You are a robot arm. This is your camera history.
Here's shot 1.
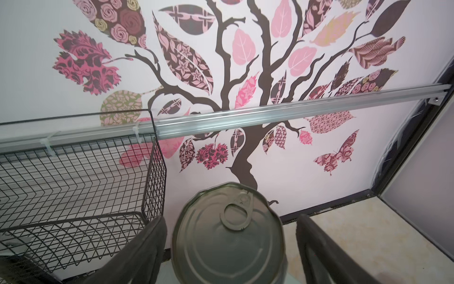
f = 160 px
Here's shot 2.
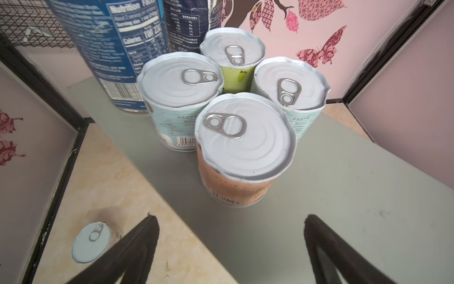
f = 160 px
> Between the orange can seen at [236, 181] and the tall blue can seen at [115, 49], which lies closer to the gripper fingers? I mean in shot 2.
orange can
